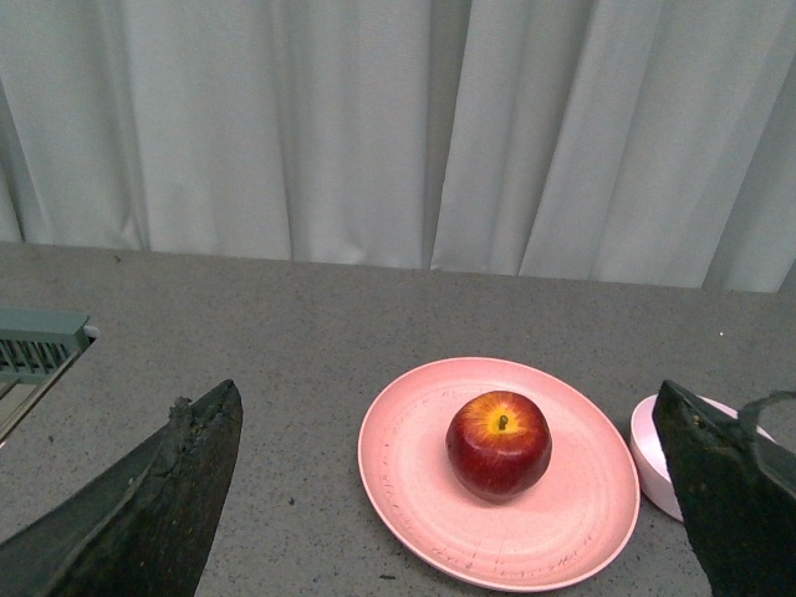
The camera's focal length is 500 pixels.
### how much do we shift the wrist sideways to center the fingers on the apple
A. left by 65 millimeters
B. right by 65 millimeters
B. right by 65 millimeters

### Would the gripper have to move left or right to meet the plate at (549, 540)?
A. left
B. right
B. right

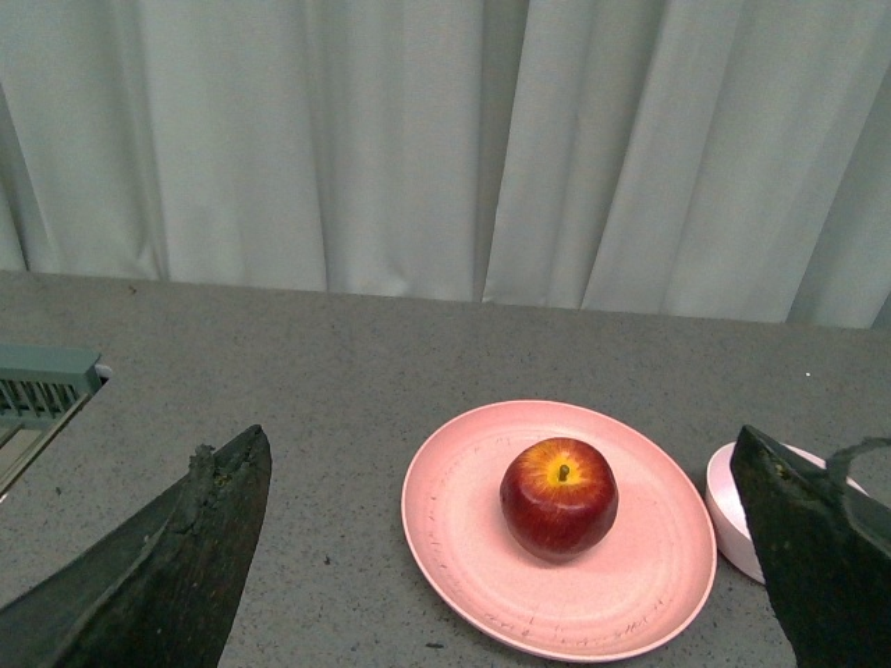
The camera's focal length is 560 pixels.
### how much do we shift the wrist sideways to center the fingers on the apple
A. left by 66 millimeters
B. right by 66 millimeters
B. right by 66 millimeters

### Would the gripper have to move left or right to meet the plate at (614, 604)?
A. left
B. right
B. right

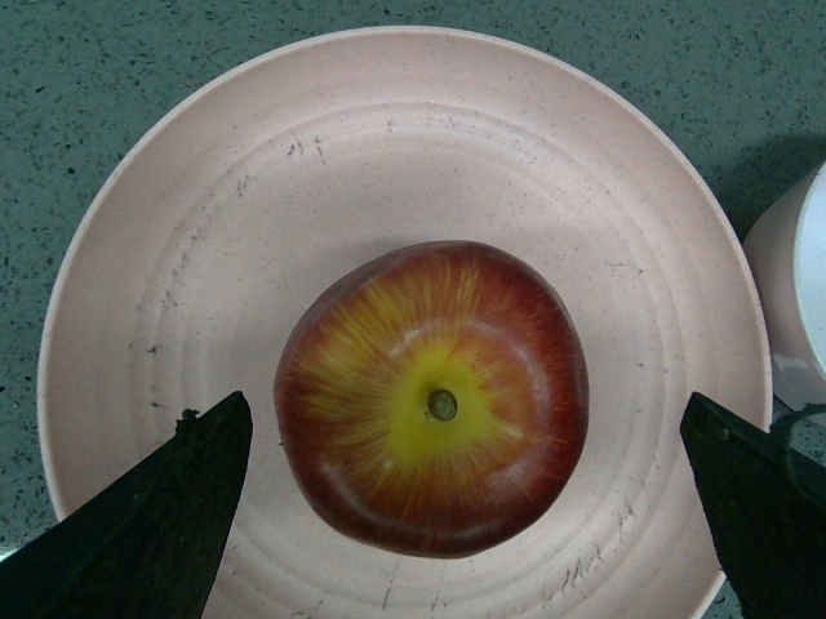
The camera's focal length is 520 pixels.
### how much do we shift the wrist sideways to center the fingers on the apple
left by 6 millimeters

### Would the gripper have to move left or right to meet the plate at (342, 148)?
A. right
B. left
B. left

